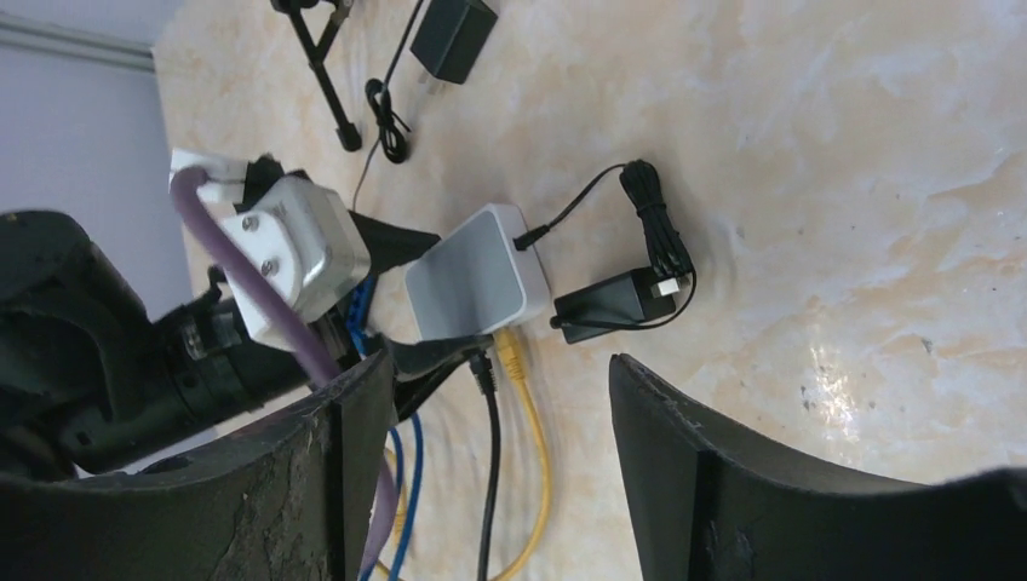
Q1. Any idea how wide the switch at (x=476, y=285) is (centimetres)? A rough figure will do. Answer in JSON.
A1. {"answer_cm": 7}

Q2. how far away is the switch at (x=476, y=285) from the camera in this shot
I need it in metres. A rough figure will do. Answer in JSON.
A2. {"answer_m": 0.32}

